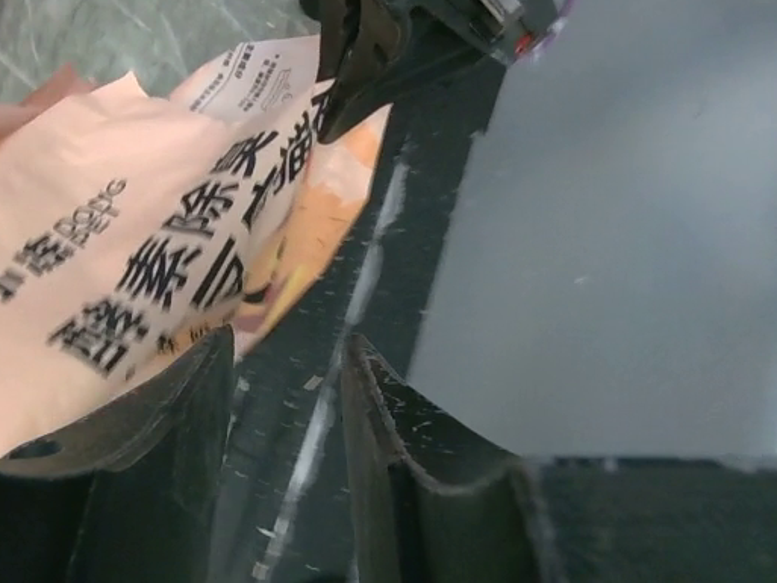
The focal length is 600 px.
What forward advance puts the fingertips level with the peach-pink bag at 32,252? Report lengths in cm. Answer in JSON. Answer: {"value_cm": 4.8}
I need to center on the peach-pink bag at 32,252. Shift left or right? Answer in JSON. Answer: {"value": "left"}
